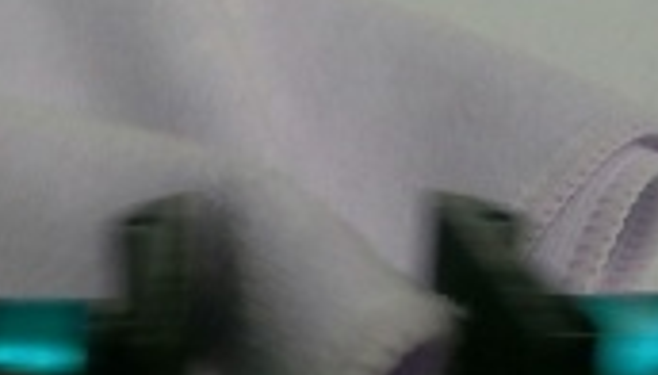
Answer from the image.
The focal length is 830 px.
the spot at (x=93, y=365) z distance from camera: 7.0 centimeters
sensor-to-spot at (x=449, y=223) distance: 9.0 centimeters
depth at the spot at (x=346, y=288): 8.3 centimeters
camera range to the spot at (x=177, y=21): 16.6 centimeters
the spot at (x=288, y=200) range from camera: 9.5 centimeters
